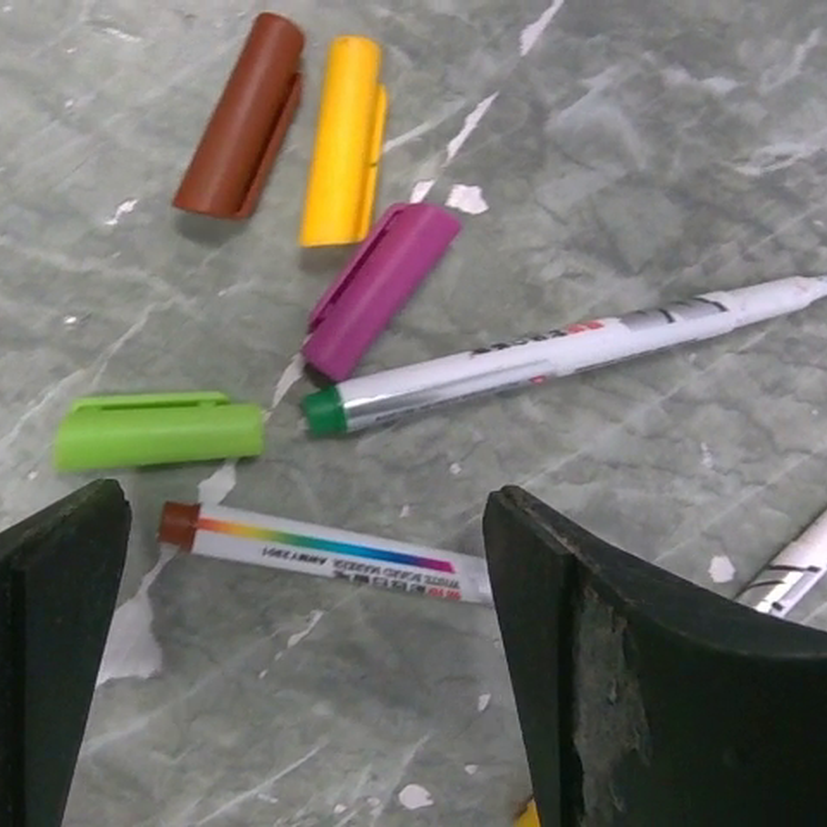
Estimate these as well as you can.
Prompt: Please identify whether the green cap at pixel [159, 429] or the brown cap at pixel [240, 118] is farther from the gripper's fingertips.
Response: the brown cap

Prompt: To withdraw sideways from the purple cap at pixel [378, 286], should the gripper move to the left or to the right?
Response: left

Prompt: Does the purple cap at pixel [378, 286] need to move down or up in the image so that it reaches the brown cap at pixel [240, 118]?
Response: up

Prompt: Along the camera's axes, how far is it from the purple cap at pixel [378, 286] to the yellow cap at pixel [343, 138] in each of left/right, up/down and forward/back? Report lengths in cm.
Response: left 0.7 centimetres, up 2.9 centimetres, back 0.6 centimetres

